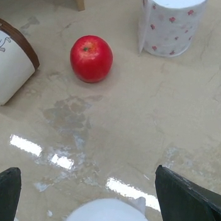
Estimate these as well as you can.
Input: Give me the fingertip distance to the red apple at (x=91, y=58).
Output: 310 mm.
